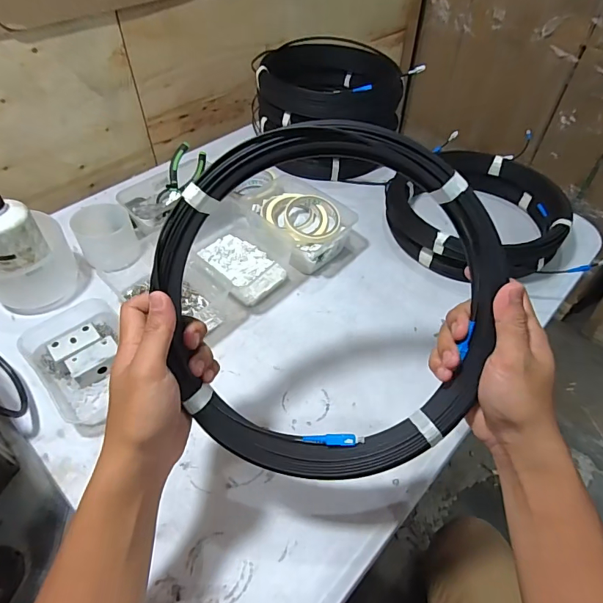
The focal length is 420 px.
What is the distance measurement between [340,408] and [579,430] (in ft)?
3.57

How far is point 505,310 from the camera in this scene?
1.014ft

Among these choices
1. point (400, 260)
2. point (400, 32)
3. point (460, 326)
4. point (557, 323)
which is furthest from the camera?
point (557, 323)

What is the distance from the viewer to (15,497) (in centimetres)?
43.6

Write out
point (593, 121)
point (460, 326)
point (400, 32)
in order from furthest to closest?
point (400, 32), point (593, 121), point (460, 326)

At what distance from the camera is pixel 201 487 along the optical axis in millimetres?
457

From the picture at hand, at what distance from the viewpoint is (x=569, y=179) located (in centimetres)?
123.4

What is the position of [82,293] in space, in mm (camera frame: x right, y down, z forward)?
(-334, -12, 640)

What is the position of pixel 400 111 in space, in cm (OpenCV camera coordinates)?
(36.3, -69.5, 153.0)

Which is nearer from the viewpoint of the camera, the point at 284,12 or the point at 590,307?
the point at 284,12

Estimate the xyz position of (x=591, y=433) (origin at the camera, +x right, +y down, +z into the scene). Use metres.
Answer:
(0.853, 0.387, 1.232)

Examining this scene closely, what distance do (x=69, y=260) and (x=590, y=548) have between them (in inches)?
26.95

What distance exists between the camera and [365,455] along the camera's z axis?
13.95 inches

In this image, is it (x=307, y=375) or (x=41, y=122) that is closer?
(x=307, y=375)

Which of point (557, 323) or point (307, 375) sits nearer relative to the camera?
point (307, 375)

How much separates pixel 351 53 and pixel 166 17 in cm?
37.7

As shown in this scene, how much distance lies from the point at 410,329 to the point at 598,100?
98.5 centimetres

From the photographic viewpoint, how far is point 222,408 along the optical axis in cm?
35.8

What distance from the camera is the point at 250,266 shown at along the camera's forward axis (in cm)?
65.9

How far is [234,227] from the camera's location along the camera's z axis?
722 mm

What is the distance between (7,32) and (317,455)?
0.80 meters

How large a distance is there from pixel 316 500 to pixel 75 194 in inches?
31.65

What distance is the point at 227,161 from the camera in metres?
0.30
